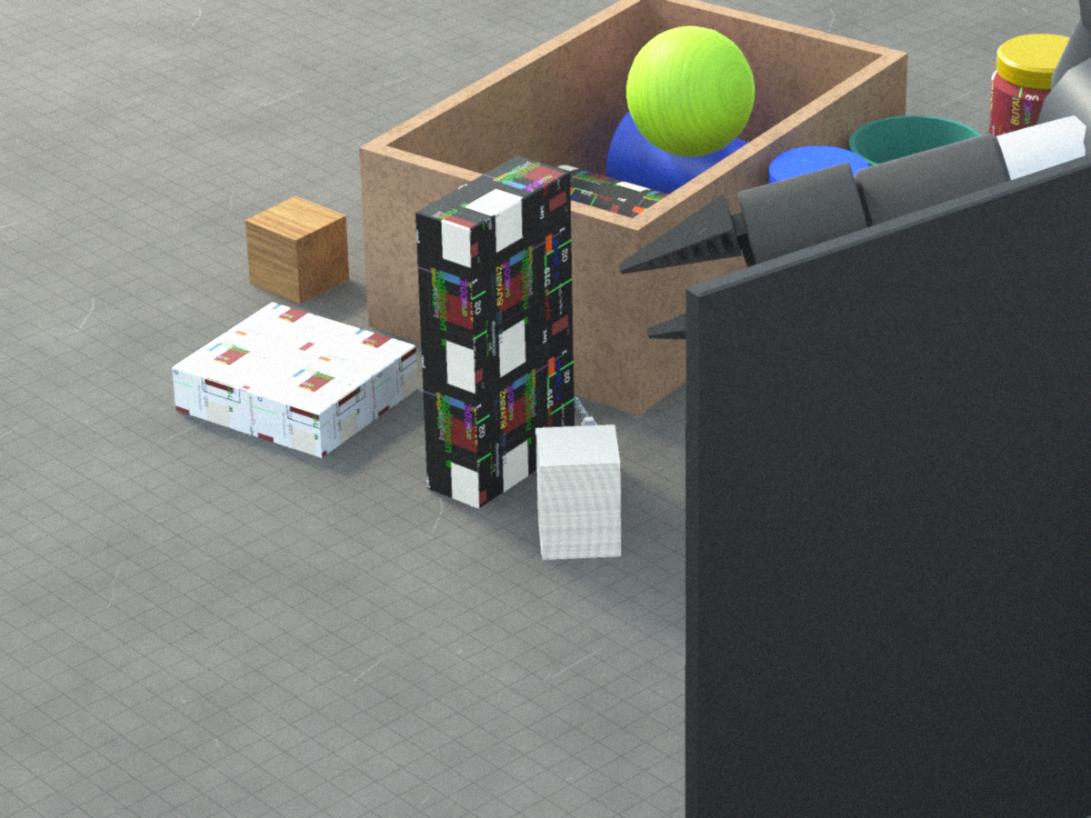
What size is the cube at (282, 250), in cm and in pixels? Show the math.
Physical size ≈ 6.3 cm
Edge pixels: (247, 253), (348, 247)
Apparent size = √((348 − 247)² + (253 − 247)²) = 101 px
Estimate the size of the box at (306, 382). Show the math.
Physical size ≈ 11.7 cm
Edge pixels: (199, 350), (389, 408)
Apparent size = √((389 − 199)² + (408 − 350)²) = 199 px
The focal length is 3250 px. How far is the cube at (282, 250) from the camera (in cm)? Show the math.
Depth = focal length × physical size / apparent size = 3250 × 6.3 / 101 = 202.7 cm
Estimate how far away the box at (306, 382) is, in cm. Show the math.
Depth = focal length × physical size / apparent size = 3250 × 11.7 / 199 = 191.1 cm
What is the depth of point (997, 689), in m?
1.32
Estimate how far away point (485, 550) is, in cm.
176.1
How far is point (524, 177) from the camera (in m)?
1.77
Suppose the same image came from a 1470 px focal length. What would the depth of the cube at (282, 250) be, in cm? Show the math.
Depth = focal length × physical size / apparent size = 1470 × 6.3 / 101 = 91.7 cm
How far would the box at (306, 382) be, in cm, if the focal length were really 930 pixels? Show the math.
Depth = focal length × physical size / apparent size = 930 × 11.7 / 199 = 54.7 cm
